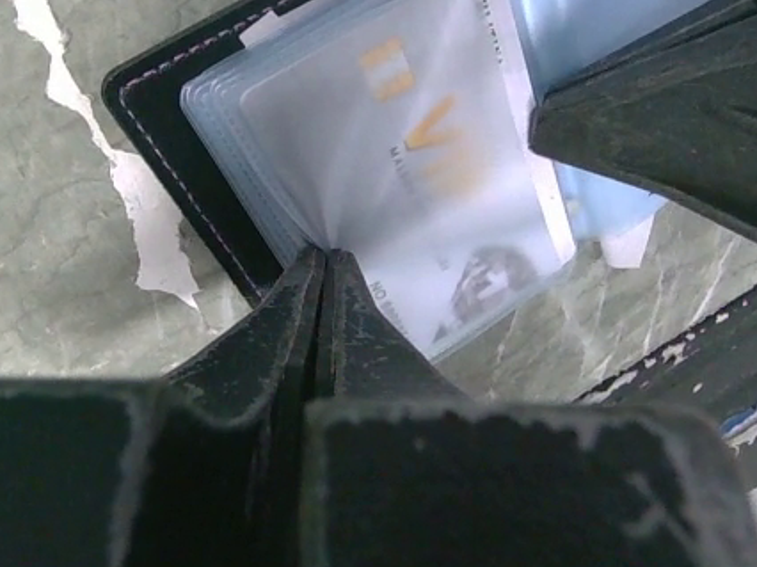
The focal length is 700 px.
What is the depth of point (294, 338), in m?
0.094
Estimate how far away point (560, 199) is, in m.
0.168
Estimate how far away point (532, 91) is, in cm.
14.9
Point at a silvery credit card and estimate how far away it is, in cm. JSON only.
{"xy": [388, 132], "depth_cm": 13.9}
